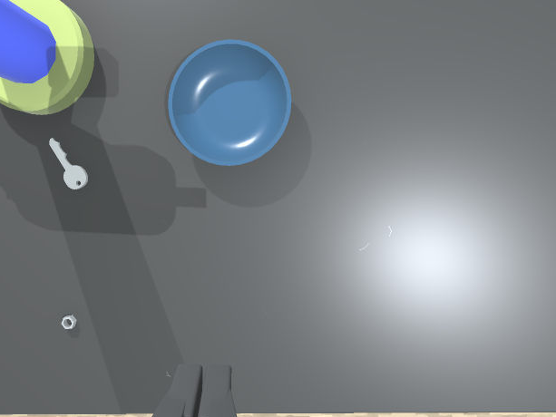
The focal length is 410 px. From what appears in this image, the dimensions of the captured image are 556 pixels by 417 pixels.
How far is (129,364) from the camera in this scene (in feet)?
1.063

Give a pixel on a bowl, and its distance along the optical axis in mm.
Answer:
(229, 102), 306 mm

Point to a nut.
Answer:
(65, 323)

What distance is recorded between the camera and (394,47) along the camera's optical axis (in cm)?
30.5

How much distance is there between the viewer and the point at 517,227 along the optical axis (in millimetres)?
312

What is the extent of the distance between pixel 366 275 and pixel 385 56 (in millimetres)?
161

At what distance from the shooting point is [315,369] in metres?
0.321

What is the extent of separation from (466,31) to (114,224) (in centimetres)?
29.7

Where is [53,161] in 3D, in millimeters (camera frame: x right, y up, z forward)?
(-182, 38, 315)

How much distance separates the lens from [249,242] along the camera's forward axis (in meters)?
0.316

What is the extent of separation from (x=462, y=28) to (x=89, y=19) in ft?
0.907

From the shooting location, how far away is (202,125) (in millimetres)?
307

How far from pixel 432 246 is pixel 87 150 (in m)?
0.274

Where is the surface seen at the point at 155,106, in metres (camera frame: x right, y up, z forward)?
(-0.095, 0.079, 0.311)

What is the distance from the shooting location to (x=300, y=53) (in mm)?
307

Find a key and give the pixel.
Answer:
(71, 170)

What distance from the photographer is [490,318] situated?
1.039 feet
